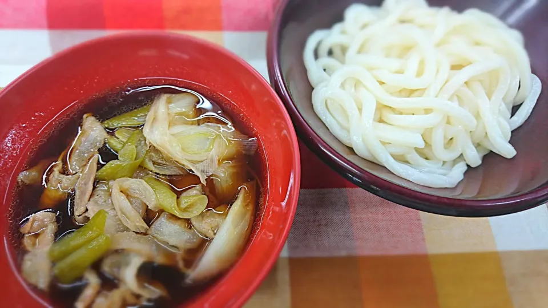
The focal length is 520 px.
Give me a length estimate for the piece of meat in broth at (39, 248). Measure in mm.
35 millimeters
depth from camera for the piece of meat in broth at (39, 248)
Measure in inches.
9.5 inches
